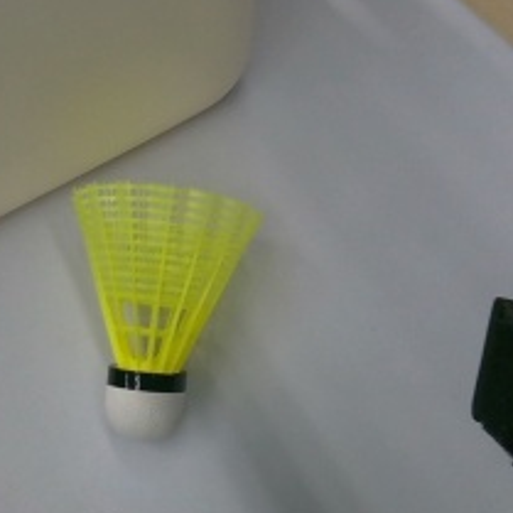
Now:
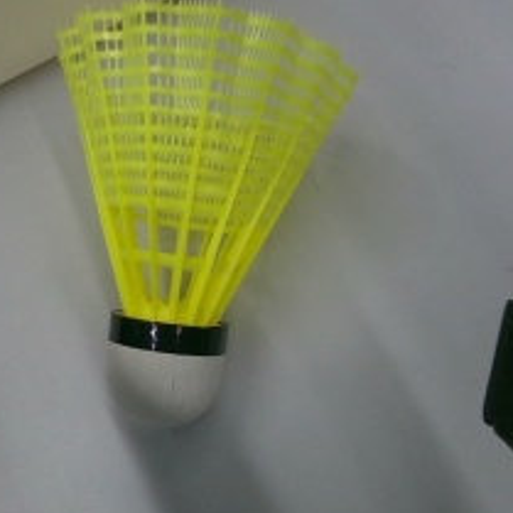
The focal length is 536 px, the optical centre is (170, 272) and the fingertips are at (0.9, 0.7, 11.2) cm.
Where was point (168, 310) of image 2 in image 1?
[146, 363]
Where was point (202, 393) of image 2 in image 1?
[171, 418]
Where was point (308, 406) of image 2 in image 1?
[244, 426]
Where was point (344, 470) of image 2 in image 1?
[272, 468]
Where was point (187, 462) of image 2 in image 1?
[166, 468]
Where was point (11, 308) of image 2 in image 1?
[32, 365]
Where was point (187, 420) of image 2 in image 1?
[163, 437]
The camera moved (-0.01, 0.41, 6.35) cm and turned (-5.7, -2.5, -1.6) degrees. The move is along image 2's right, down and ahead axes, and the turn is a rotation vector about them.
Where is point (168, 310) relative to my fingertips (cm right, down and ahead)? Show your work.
Same point in image 1: (146, 363)
Lens distortion: small
Corrected for the turn = (146, 363) rotated by (5.7, 2.5, 1.6) degrees = (168, 308)
Parallax in y = 308 - 310 = -2 px, too small to triangulate
Depth ~ 11.2 cm
Right of the camera = (x - centre x) * depth / focal length = (168 - 170) * 11.2 / 536 = 0.0 cm
Down from the camera = (y - centre y) * depth / focal length = (310 - 272) * 11.2 / 536 = 0.8 cm
Offset = (right, down, depth) - fingertips = (0.0, 0.8, 11.2) - (0.9, 0.7, 11.2) = (-0.9, 0.1, 0.0) cm
Between the fingers? yes
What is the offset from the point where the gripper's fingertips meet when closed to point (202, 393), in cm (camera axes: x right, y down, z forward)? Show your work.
Same point in image 1: (171, 418)
Lens distortion: small
Corrected for the turn = (171, 418) rotated by (5.7, 2.5, 1.6) degrees = (191, 362)
Parallax in y = 362 - 393 = -31 px
Pixels from centre = 362 - 272 = 90 px
Depth = (focal length * move down - pixels from centre * move ahead) / parallax = (536 * 0.41 - 90 * 6.35) / (-31) = (219.76 - 571.5) / (-31) = -351.74 / (-31) = 11.3 cm
Right of the camera = (x - centre x) * depth / focal length = (202 - 170) * 11.3 / 536 = 0.7 cm
Down from the camera = (y - centre y) * depth / focal length = (393 - 272) * 11.3 / 536 = 2.6 cm
Offset = (right, down, depth) - fingertips = (0.7, 2.6, 11.3) - (0.9, 0.7, 11.2) = (-0.2, 1.9, 0.1) cm
Between the fingers? no
